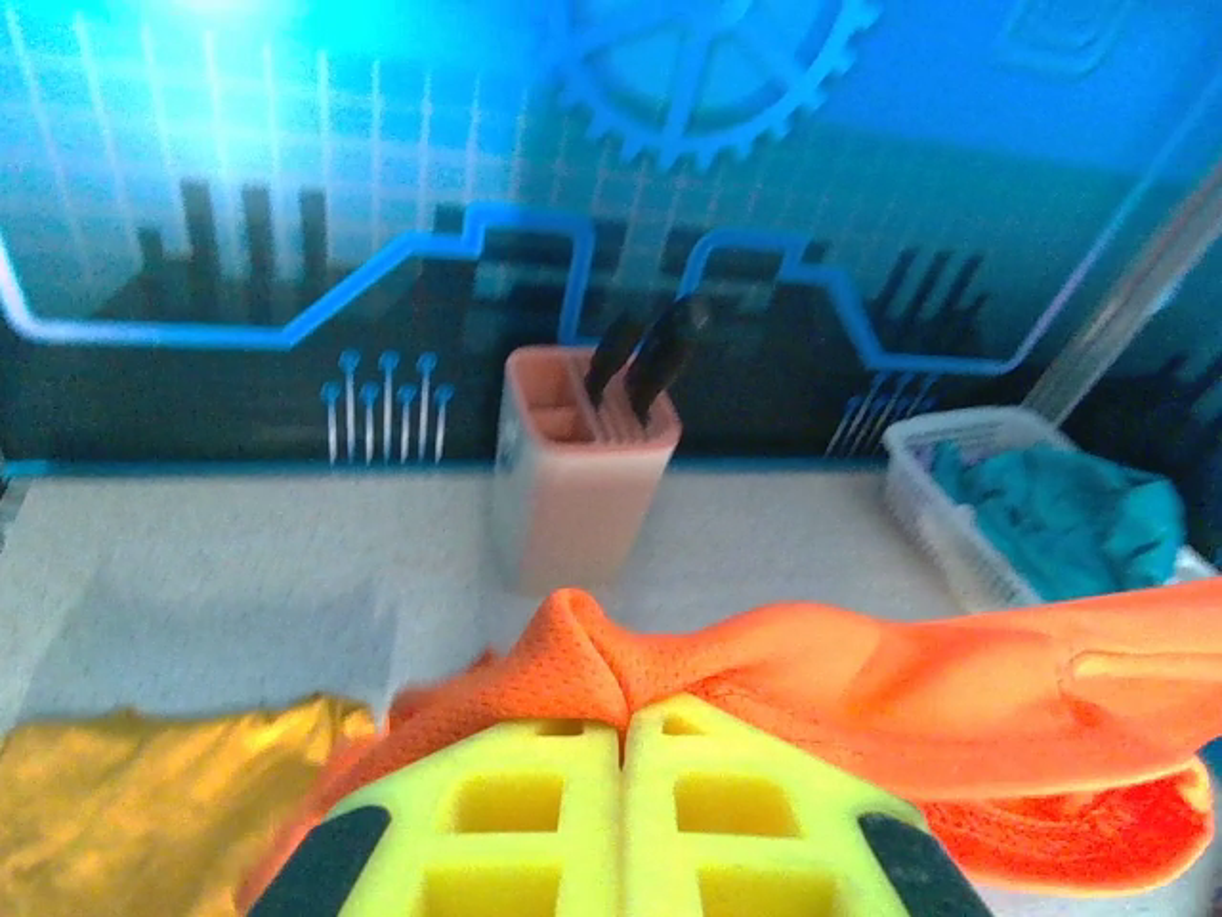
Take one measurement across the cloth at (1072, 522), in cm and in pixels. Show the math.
Physical span ≈ 21.6 cm
Endpoints: (976, 522), (1184, 522)
Span in the image = 1184 − 976 = 208 px
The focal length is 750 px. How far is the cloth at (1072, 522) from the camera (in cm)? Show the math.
Distance from the camera = focal length × physical span / span in the image = 750 × 21.6 / 208 = 77.9 cm
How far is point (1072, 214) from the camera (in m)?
0.794
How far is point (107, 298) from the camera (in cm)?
61.9
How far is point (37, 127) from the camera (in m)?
0.523
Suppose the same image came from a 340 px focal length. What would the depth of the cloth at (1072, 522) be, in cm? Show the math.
Distance from the camera = focal length × physical span / span in the image = 340 × 21.6 / 208 = 35.3 cm
